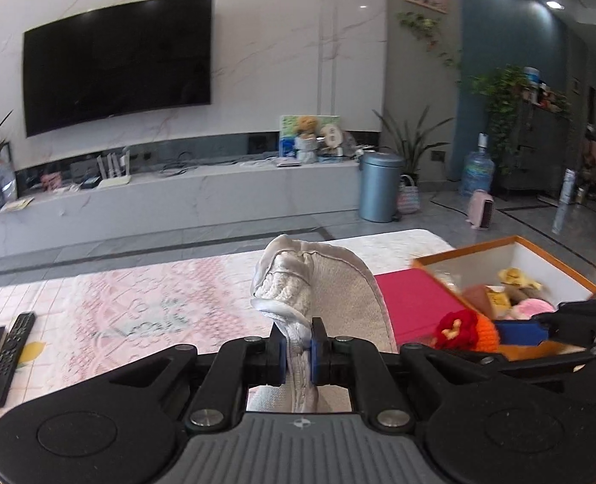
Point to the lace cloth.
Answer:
[138, 297]

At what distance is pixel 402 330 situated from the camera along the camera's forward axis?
11.66 inches

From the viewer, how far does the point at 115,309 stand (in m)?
0.482

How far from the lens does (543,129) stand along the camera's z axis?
223.5 cm

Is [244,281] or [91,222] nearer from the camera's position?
[244,281]

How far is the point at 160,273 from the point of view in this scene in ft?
1.924

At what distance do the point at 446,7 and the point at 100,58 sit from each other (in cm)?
246.4

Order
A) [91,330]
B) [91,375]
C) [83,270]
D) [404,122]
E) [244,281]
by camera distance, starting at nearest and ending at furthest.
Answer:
[91,375] < [91,330] < [244,281] < [83,270] < [404,122]

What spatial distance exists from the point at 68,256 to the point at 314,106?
1743mm

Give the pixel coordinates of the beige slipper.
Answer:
(343, 293)

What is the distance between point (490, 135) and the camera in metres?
2.345

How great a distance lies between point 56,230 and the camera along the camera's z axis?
1.499 m

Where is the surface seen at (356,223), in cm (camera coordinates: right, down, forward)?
(34.5, -11.1, 185.4)

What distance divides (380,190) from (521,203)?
1.706 metres

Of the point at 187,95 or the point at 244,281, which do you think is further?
the point at 187,95

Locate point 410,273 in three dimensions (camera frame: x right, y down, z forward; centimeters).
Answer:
(14.4, 4.0, 38.9)

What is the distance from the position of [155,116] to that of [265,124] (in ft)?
2.230

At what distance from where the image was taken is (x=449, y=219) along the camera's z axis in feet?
6.434

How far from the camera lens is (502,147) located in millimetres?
2287
